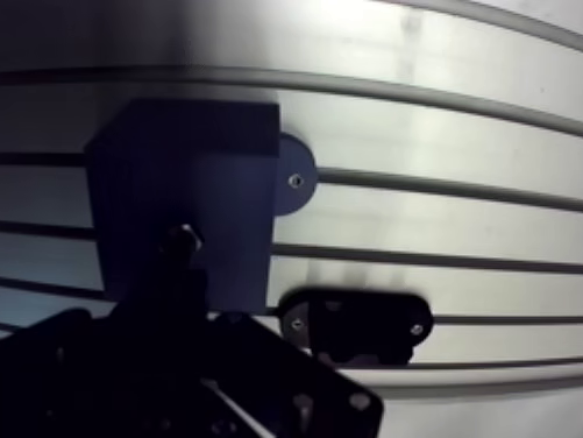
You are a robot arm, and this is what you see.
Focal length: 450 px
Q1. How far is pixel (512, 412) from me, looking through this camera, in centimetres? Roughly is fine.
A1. Maybe 34 centimetres.

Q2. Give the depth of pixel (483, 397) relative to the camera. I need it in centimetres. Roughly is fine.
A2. The camera is 33 centimetres from pixel (483, 397).

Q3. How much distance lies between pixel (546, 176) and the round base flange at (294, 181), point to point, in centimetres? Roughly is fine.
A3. Roughly 15 centimetres.

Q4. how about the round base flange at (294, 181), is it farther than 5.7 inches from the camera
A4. yes

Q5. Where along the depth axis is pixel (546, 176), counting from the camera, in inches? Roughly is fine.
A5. About 9 inches.

